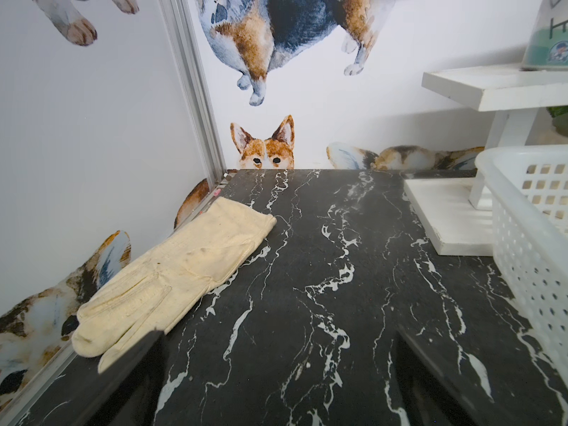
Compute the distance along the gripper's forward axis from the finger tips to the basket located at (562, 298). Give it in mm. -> About 38 mm.
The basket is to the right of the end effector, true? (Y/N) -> Y
